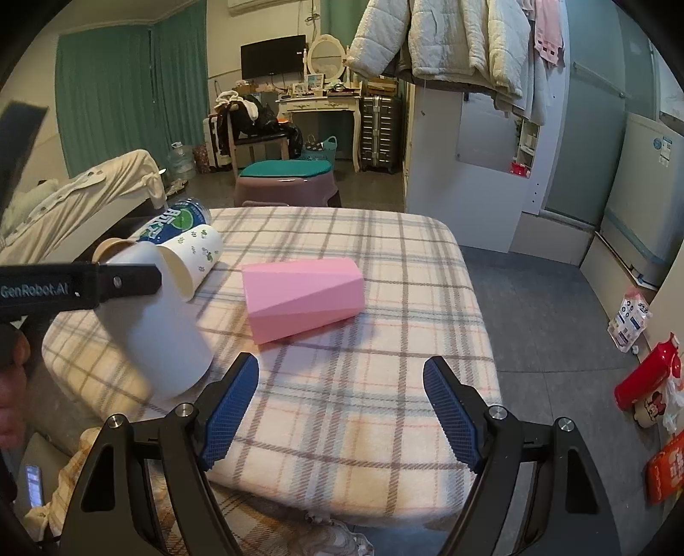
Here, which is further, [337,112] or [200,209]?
[337,112]

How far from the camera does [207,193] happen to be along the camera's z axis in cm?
199.0

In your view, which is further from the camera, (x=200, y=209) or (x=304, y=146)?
(x=304, y=146)

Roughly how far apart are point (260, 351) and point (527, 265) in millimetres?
1464

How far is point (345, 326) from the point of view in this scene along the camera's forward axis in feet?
0.773

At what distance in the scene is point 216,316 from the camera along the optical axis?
24.6 cm

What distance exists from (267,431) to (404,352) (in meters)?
0.126

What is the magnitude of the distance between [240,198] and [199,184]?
1.947 metres

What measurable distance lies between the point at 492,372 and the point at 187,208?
40.8 cm

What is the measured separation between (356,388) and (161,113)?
4117mm

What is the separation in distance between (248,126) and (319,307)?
6.084 ft

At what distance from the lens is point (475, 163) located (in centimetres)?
103.6

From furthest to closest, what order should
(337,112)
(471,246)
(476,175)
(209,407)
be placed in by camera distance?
1. (337,112)
2. (471,246)
3. (476,175)
4. (209,407)

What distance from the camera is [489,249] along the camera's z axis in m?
1.268

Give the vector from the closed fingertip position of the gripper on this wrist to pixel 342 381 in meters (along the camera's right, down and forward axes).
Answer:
(-0.001, 0.036, 0.064)

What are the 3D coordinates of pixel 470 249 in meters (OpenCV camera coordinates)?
(0.683, -0.199, 1.276)

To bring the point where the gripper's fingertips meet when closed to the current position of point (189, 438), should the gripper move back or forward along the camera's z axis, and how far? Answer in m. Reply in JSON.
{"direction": "back", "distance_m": 0.071}

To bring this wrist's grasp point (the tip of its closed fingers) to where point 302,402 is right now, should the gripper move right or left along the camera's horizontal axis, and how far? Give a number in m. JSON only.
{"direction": "left", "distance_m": 0.031}

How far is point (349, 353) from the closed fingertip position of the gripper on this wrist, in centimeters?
8.6

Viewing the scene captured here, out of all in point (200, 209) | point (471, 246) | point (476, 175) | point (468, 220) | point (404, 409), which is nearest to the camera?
point (404, 409)

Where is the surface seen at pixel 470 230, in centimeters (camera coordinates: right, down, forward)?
(65.5, -28.9, 121.2)

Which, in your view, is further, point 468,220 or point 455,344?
point 468,220

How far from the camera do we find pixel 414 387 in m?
0.187

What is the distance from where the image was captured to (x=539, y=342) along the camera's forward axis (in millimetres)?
815

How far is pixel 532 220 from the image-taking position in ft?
3.642

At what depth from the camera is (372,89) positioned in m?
1.754

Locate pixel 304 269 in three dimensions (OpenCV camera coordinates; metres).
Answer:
(-0.030, -0.014, 0.205)
